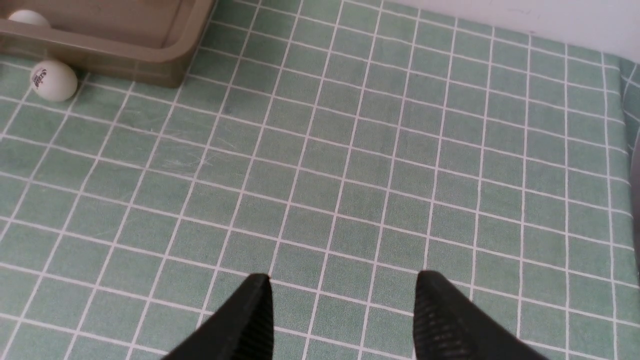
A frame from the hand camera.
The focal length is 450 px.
How far is the point at (557, 217) from me, looking through this camera, in inches? 19.3 inches
For the log: distance between the point at (557, 217) and the point at (165, 159), in inches? 16.4 inches
What distance is the point at (313, 203) from the camera at, in inches? 18.2 inches
Determine whether the point at (419, 66) is positioned at a distance of less than 11 inches from the camera. True or false? false
